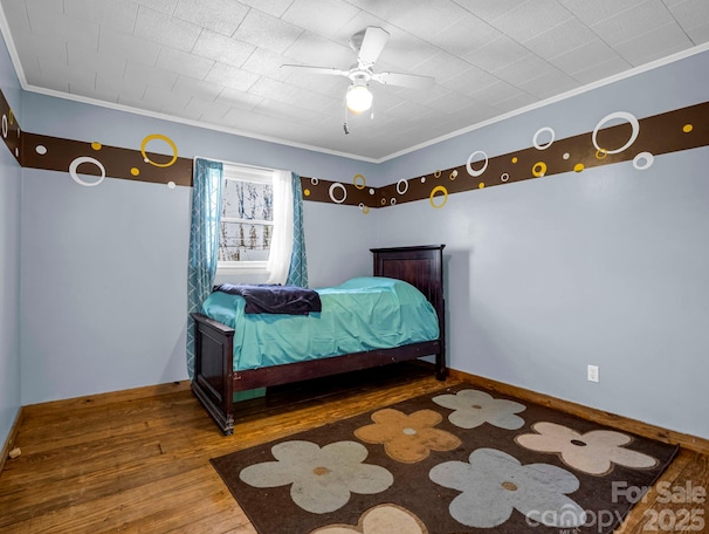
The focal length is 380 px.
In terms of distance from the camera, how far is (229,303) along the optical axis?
9.34 ft

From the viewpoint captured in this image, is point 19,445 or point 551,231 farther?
point 551,231

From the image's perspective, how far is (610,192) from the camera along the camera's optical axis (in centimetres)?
265

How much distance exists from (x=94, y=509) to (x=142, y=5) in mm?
2418

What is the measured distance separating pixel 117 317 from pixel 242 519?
2.16 m

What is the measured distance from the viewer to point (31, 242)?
2.77 metres

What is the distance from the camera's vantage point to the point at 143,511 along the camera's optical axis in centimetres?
169

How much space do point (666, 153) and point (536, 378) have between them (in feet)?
6.07

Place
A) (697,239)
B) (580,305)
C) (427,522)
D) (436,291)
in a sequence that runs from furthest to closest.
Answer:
(436,291) → (580,305) → (697,239) → (427,522)

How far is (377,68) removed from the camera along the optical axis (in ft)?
8.33

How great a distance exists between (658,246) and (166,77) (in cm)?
349

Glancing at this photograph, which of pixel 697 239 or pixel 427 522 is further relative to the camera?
pixel 697 239

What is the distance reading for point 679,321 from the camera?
233cm

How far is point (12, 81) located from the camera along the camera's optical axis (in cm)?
242

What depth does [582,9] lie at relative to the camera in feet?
6.36

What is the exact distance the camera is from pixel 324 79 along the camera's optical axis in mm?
2669

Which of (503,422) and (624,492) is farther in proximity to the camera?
(503,422)

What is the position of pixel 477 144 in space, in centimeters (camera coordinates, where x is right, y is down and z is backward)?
(118, -117, -359)

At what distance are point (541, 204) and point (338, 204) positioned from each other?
220cm

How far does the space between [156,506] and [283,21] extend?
97.7 inches

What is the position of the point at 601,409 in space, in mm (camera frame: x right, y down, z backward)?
(1779, 1021, -2682)

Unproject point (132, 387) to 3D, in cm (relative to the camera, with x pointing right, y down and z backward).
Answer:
(-184, 100, -314)

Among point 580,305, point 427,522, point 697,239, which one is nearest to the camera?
point 427,522
